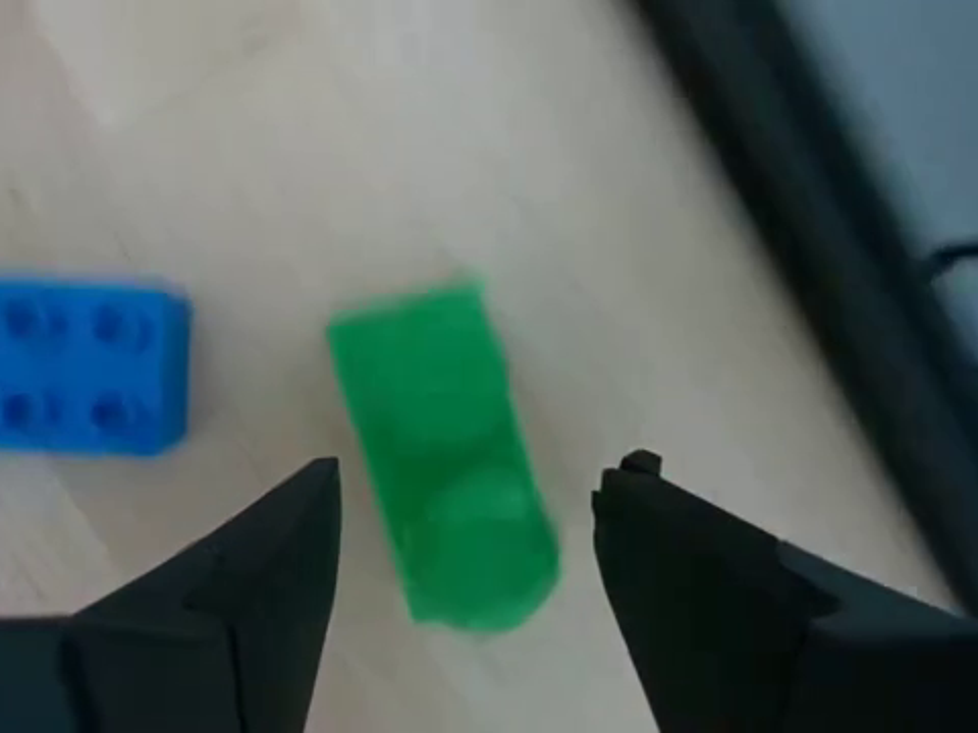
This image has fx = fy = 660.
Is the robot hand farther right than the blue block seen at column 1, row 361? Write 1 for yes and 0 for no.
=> 1
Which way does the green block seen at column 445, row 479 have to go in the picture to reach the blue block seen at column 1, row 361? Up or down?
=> up
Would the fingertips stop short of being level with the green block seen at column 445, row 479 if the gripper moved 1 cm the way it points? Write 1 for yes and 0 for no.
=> 1
